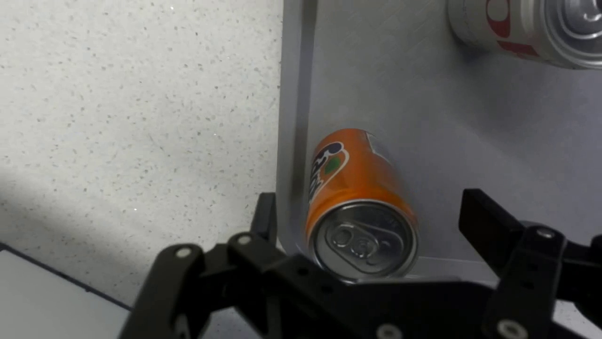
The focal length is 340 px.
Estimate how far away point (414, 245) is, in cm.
16.6
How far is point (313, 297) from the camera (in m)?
0.08
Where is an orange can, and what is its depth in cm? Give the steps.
Location: (362, 225)
Endpoints: (308, 210), (402, 198)
Apparent size = √((402 - 308)² + (210 - 198)²) = 95 px
True size ≈ 4.6 cm
Depth = focal length · true size / apparent size = 340 · 4.6 / 95 = 16.5 cm
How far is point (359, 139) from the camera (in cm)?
22.8
